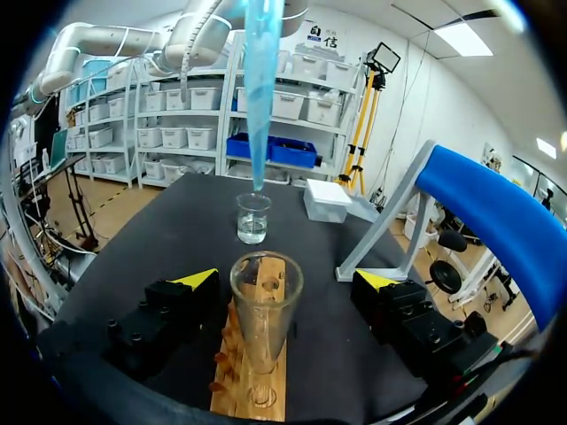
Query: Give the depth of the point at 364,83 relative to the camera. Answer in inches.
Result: ~57.2 in
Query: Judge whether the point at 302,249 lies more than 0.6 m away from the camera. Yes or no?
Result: no
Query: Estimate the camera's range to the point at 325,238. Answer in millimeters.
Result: ~418 mm
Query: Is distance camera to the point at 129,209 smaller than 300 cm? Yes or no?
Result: yes
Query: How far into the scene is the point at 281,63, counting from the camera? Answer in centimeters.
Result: ~130.5 cm
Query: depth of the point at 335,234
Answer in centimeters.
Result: ~44.0 cm
